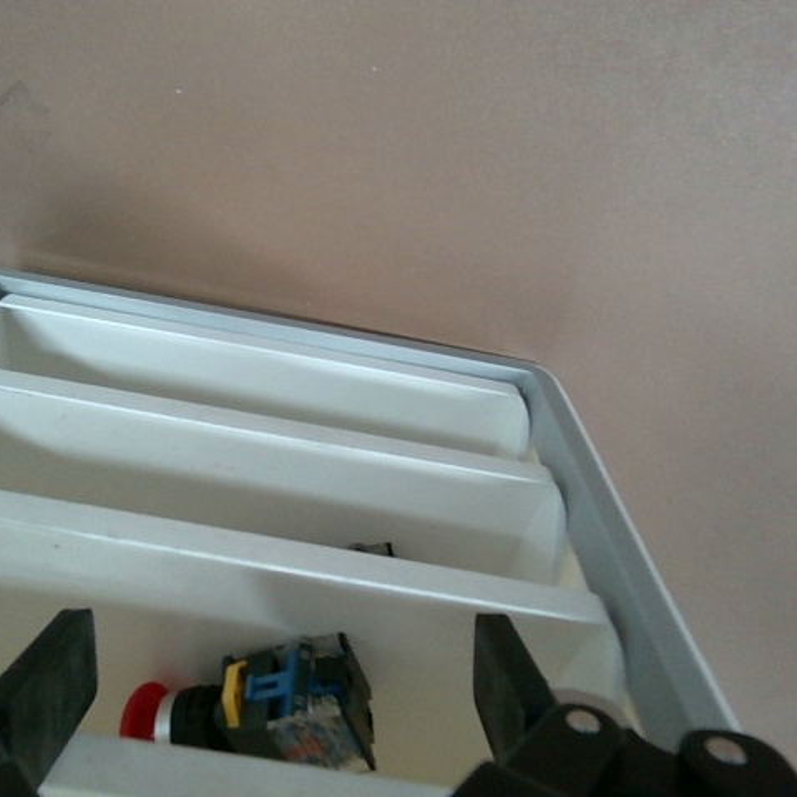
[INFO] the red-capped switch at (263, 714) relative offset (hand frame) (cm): 0.8 left, then 3.1 down, then 2.2 forward
